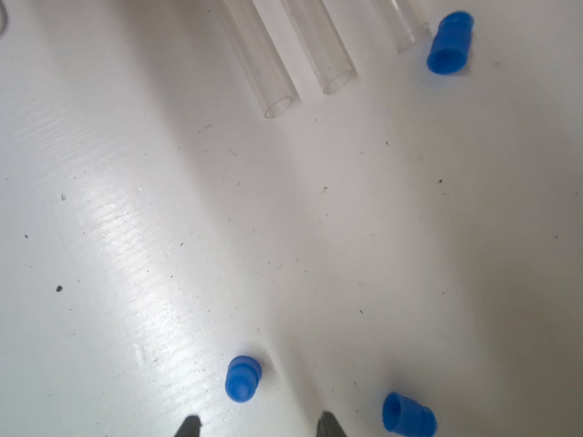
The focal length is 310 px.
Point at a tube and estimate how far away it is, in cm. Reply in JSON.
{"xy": [270, 83], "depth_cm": 15.3}
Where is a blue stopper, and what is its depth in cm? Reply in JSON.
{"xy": [447, 58], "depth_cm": 14.1}
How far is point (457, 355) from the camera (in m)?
0.149
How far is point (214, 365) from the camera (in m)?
0.156
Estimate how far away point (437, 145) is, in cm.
14.8
